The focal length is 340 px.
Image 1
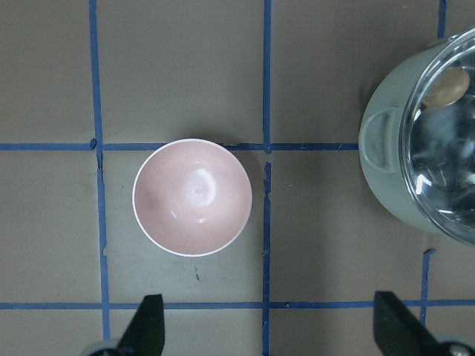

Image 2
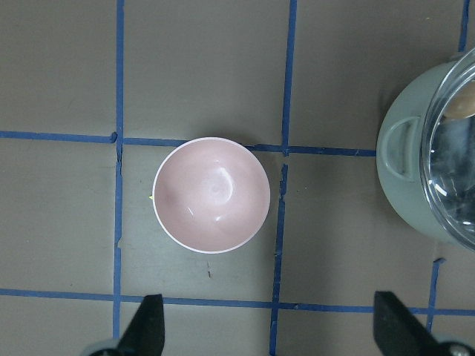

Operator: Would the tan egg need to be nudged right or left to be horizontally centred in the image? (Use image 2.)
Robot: left
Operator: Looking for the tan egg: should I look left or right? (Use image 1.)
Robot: right
